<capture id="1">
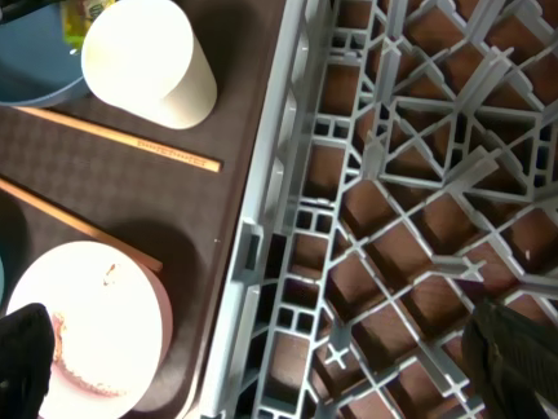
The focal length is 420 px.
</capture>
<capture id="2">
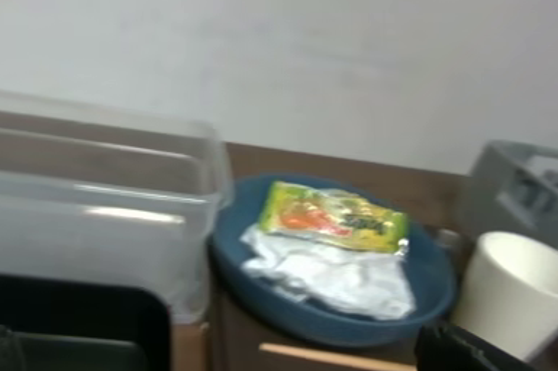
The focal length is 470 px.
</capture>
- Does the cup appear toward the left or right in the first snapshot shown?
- left
